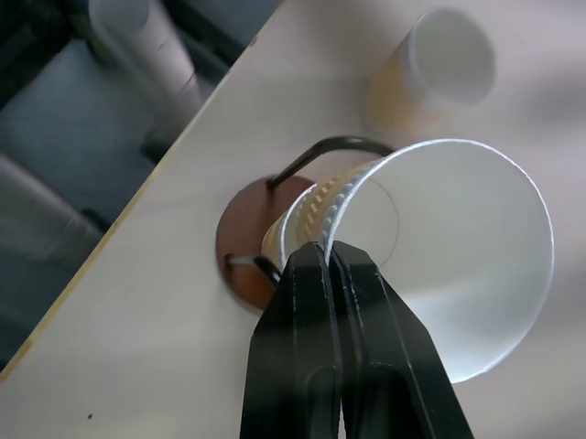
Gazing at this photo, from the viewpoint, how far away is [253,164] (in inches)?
10.84

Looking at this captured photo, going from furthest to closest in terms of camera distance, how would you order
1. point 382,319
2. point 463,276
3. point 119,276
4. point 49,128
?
point 49,128 > point 119,276 > point 463,276 > point 382,319

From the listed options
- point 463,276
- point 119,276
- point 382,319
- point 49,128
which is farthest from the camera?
point 49,128

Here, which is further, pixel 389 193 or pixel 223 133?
pixel 223 133

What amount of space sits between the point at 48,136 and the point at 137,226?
2.605 ft

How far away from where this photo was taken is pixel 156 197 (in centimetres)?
25.2

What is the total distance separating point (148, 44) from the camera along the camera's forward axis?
0.416m

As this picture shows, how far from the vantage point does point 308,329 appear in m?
0.062

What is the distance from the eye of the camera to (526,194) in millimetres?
96

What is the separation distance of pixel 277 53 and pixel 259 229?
14.7 centimetres

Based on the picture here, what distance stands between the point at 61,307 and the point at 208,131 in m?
0.155

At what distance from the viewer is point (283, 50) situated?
0.296 m

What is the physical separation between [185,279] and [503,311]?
199 mm

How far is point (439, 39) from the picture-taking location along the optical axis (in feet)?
0.832

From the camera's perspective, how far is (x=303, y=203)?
136mm

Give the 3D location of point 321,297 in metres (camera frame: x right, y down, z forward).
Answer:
(0.006, 0.015, 0.068)

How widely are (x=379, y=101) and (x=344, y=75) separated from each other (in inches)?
2.04

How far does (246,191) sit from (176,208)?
0.051 m

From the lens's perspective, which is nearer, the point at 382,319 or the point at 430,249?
the point at 382,319

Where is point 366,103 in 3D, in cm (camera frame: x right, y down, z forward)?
(6.5, -9.7, 30.2)

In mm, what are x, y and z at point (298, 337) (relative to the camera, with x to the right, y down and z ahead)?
(2, 20, 61)

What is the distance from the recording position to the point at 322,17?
311mm

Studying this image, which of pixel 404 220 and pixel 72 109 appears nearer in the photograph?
pixel 404 220
